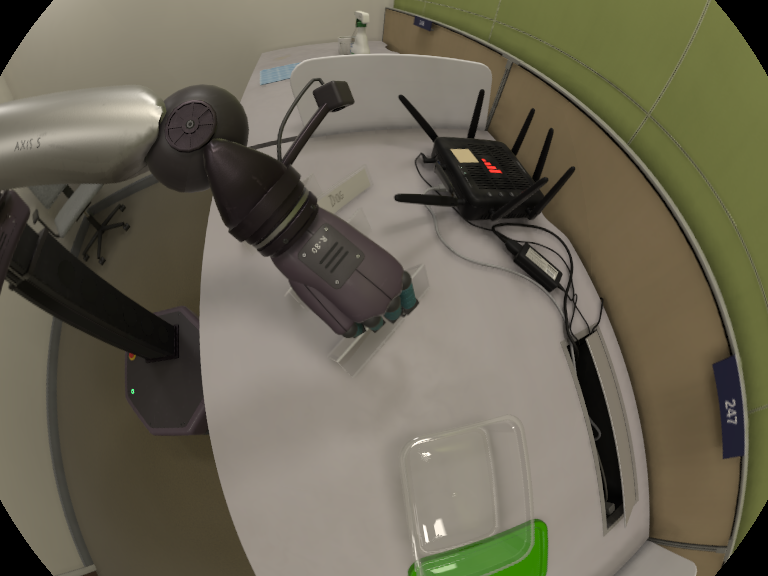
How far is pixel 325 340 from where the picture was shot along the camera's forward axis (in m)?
0.353

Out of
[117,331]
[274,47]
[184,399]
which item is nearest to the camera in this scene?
[117,331]

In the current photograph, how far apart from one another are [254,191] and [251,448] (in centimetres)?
32.1

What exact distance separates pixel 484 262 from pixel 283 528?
513 millimetres

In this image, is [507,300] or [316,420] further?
[507,300]

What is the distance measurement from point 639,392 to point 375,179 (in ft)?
2.341

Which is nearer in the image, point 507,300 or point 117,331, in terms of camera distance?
point 507,300

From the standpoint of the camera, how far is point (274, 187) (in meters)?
0.144

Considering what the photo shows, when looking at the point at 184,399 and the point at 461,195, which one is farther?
the point at 184,399

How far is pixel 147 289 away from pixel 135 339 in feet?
2.725

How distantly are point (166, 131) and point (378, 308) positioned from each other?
188mm

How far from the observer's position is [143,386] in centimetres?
67.5

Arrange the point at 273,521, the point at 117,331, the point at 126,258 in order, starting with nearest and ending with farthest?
1. the point at 273,521
2. the point at 117,331
3. the point at 126,258

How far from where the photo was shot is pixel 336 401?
31.8cm

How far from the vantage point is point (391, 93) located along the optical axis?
50.0 cm

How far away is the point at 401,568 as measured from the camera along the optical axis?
213 mm

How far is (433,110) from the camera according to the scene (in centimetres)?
56.5

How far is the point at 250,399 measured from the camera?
1.002 feet

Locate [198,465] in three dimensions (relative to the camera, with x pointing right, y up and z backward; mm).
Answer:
(-820, -785, -776)

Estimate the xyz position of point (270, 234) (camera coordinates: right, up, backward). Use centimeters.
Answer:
(-7.4, 3.5, -15.9)

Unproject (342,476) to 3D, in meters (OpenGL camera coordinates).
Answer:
(-0.053, -0.240, -0.274)

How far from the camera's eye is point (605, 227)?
0.389 meters

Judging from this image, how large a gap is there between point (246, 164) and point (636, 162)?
1.839 ft
